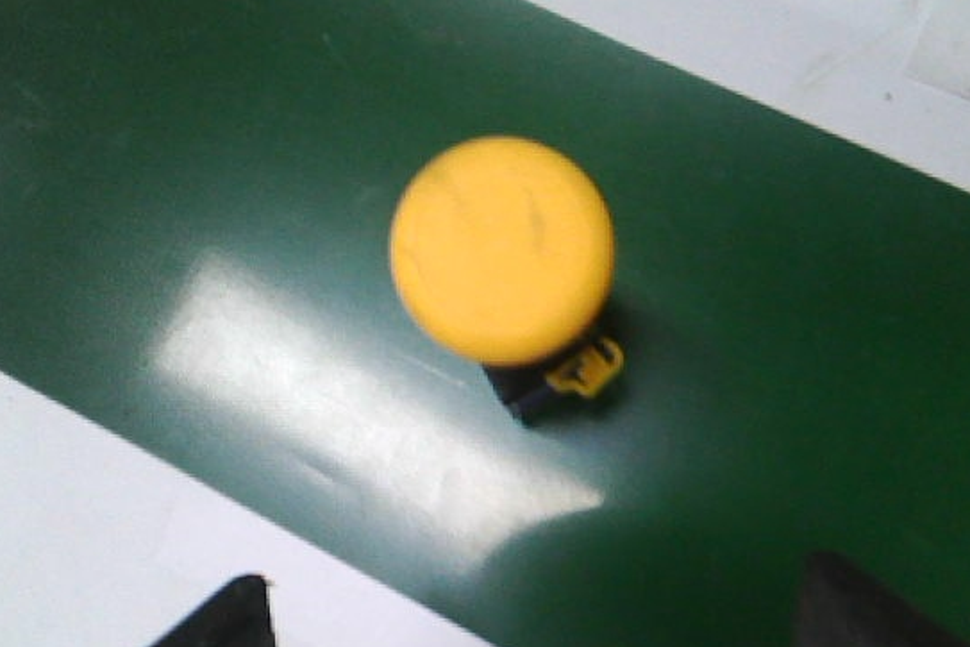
(1) Let's figure out how wide the yellow button is. Answer in a sentence.
Solution: It measures about 36 mm.
